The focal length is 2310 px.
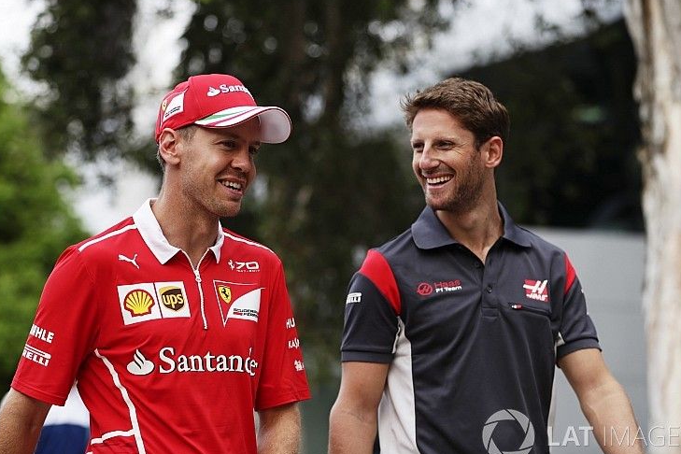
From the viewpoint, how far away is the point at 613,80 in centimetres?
4205

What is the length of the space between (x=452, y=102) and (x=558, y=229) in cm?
3336

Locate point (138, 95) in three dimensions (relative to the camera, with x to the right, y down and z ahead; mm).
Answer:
(-2553, -1660, 29184)

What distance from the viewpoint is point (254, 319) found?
869 centimetres

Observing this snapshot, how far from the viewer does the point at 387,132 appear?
104 feet

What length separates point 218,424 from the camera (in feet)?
26.8

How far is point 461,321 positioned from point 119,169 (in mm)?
22055

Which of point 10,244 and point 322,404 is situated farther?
point 322,404

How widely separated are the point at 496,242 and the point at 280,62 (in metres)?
17.8

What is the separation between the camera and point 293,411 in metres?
8.98

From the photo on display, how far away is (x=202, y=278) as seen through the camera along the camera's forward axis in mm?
8569

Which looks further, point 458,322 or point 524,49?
point 524,49

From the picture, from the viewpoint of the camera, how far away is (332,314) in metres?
30.2

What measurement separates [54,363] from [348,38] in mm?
20541

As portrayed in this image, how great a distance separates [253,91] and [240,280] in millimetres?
18326

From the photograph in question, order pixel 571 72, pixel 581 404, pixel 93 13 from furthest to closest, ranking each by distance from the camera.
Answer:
pixel 571 72 → pixel 93 13 → pixel 581 404

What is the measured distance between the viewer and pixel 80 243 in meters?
8.34

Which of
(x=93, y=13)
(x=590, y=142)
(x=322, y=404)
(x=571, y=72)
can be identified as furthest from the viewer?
(x=322, y=404)

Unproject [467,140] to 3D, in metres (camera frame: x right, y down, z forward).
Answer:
(0.53, -0.36, 9.67)

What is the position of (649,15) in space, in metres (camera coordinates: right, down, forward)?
(2.69, -1.84, 20.05)

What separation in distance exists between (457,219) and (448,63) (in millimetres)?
22915

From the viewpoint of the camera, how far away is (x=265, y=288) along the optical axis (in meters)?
8.94

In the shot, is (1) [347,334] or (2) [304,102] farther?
(2) [304,102]
